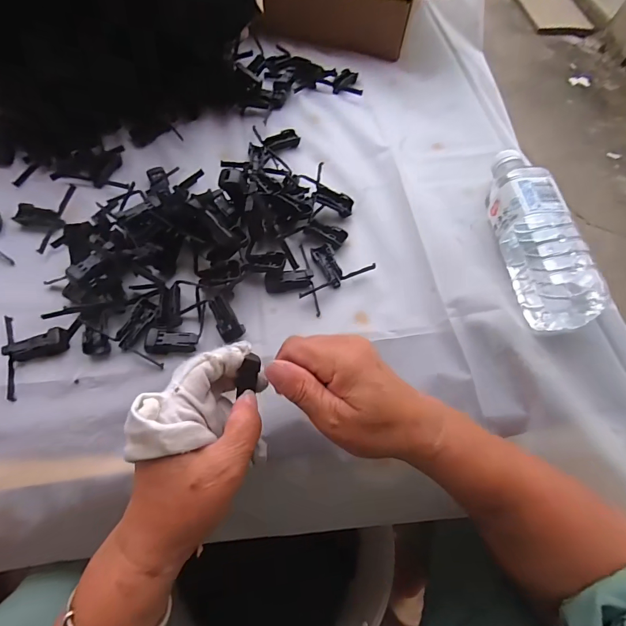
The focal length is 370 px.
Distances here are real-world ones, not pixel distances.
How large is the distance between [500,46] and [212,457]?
2.136m

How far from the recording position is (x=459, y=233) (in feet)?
1.338

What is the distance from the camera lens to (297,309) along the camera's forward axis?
0.368m

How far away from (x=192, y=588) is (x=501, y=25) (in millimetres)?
2356

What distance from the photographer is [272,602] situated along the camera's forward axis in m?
0.508

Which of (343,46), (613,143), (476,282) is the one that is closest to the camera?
(476,282)

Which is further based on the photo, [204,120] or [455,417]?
[204,120]

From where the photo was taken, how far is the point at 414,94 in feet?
1.759

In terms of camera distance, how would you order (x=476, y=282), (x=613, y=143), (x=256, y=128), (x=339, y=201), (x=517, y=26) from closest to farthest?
(x=476, y=282)
(x=339, y=201)
(x=256, y=128)
(x=613, y=143)
(x=517, y=26)

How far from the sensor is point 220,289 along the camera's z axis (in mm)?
352

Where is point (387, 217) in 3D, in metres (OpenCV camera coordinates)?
(0.083, -0.107, 0.416)

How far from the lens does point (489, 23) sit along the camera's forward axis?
5.754 ft

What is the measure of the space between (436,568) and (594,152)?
4.892ft

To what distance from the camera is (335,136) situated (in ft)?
1.582

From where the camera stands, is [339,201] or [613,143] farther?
[613,143]

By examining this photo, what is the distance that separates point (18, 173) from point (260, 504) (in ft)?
1.504

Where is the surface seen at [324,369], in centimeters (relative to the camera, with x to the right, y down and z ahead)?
(0.7, 3.6, 23.7)

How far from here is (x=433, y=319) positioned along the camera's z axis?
0.352m

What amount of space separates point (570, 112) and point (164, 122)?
1.536 metres

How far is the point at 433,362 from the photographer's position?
33.8cm

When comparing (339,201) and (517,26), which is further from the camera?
(517,26)

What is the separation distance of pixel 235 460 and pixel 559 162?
5.349 ft

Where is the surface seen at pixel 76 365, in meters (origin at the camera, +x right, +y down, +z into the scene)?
(-0.209, 0.047, 0.329)
